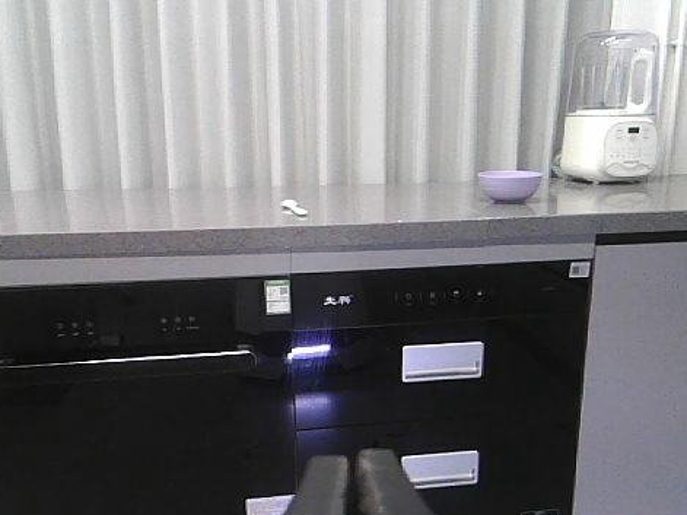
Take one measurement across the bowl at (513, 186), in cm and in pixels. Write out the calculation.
Real size ≈ 11.3 cm
Edge pixels: (482, 186), (538, 186)
Size in the image = 538 - 482 = 56 px
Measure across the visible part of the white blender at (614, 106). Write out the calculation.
Real size ≈ 21.9 cm
Edge pixels: (566, 105), (655, 108)
Size in the image = √((655 - 566)² + (108 - 105)²) = 89 px
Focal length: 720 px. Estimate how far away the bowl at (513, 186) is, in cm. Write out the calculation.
Depth = focal length · real size / size in the image = 720 · 11.3 / 56 = 145.3 cm
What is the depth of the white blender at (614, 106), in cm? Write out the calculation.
Depth = focal length · real size / size in the image = 720 · 21.9 / 89 = 177.2 cm
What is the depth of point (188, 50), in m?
1.78
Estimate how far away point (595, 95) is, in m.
1.84
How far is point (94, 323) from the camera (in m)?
1.26
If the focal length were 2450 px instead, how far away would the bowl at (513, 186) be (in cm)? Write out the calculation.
Depth = focal length · real size / size in the image = 2450 · 11.3 / 56 = 494.4 cm
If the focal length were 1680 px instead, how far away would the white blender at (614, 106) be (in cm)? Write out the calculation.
Depth = focal length · real size / size in the image = 1680 · 21.9 / 89 = 413.4 cm
